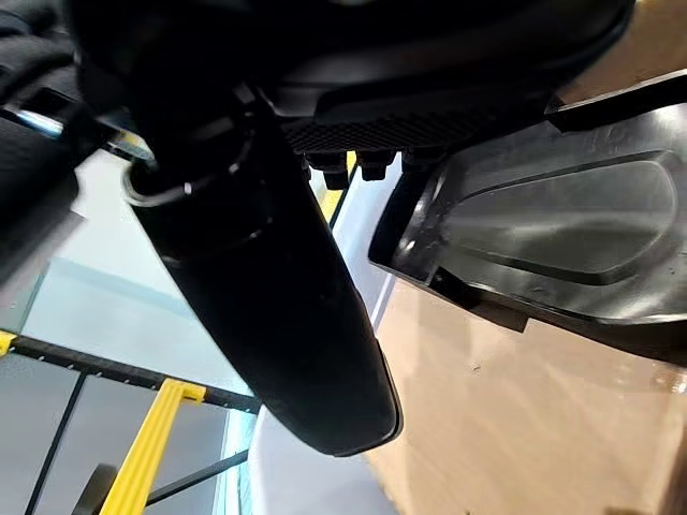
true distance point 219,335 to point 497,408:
7 inches
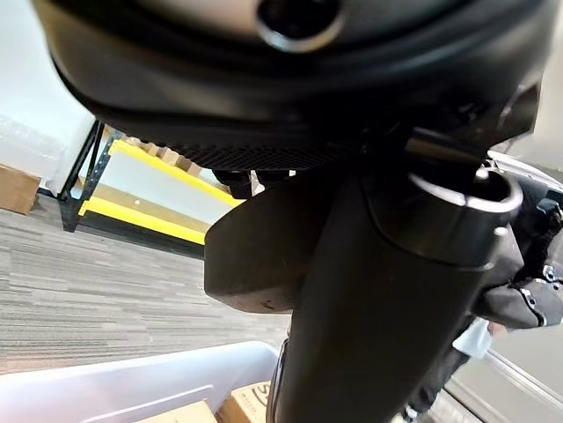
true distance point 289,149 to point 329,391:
3 inches
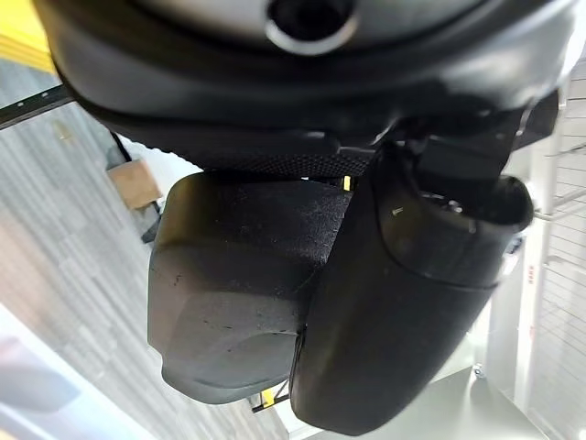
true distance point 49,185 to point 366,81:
56 inches
